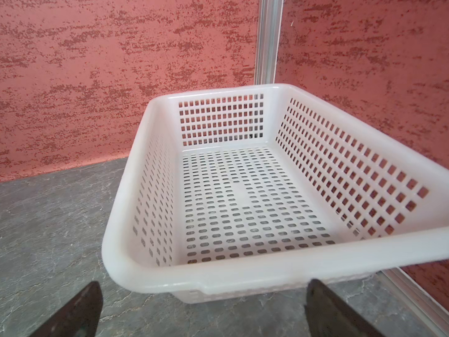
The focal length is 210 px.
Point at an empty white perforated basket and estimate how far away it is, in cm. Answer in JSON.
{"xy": [228, 277], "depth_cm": 11.1}
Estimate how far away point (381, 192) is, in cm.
20.4
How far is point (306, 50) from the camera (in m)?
0.347
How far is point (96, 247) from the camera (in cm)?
26.4
